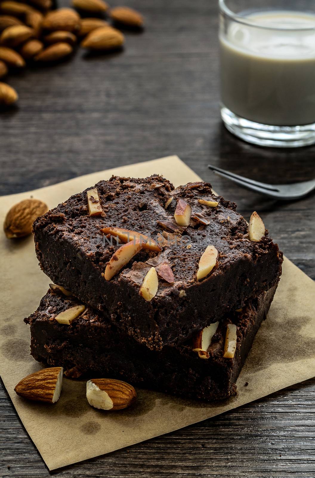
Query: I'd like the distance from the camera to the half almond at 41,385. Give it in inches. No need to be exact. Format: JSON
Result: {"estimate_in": 11}
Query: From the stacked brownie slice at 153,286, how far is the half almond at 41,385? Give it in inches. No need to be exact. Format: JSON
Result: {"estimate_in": 2}
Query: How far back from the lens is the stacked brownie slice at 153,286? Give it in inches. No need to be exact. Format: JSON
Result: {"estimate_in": 11}
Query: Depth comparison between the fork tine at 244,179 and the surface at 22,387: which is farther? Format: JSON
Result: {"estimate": "fork tine at 244,179"}
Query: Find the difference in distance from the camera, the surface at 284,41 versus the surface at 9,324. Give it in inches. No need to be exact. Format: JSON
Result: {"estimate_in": 3}
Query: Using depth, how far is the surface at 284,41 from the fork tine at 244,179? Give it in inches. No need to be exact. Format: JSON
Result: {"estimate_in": 3}
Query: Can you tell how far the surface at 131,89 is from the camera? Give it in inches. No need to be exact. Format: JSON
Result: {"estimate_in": 20}
